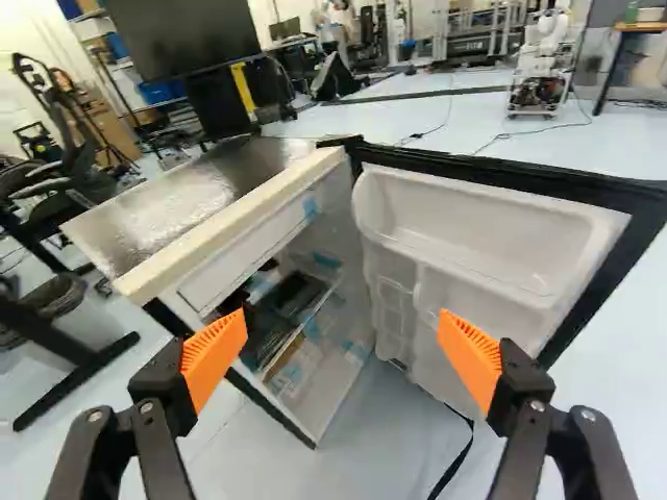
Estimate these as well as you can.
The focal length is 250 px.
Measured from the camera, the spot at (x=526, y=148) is 2.09 meters away.
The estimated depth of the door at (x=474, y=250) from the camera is 0.45 meters.
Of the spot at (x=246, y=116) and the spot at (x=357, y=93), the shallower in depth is the spot at (x=246, y=116).
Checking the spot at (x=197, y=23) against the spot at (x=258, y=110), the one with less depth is the spot at (x=197, y=23).
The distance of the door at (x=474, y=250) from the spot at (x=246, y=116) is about 4.29 meters.
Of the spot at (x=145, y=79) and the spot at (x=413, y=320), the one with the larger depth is the spot at (x=145, y=79).
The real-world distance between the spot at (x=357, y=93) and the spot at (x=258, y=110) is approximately 2.07 meters.
